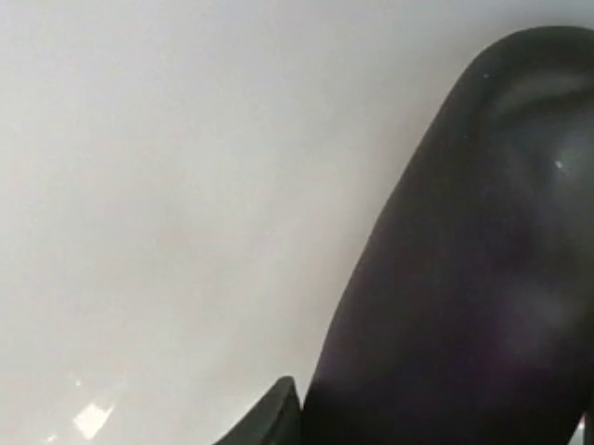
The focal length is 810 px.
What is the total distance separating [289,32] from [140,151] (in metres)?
0.043

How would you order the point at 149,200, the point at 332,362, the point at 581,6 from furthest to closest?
the point at 149,200, the point at 581,6, the point at 332,362

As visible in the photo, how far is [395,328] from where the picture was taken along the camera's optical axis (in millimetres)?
121

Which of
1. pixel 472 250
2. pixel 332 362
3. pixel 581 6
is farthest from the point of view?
pixel 581 6

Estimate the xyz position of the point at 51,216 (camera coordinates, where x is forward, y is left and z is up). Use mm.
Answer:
(198, 55, 1)

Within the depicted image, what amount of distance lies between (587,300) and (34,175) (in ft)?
0.445

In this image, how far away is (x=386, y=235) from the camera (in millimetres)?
126

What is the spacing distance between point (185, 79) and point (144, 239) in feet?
0.122

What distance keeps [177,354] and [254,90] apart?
0.062m

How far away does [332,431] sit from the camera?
130 mm

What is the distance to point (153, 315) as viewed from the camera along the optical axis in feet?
0.628

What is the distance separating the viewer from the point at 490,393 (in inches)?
4.55

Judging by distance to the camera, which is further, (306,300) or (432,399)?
(306,300)

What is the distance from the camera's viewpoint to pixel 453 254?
0.374ft

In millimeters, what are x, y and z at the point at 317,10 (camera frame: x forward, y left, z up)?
(183, -5, 46)

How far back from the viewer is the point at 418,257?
11.8 cm

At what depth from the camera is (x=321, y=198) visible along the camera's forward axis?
182 mm

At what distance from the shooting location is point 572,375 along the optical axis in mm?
116

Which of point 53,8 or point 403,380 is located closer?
point 403,380

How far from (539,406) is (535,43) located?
0.177 ft

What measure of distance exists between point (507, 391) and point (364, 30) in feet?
0.311

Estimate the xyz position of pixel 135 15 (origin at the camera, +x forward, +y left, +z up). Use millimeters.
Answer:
(194, 35, 46)

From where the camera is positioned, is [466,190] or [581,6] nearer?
[466,190]
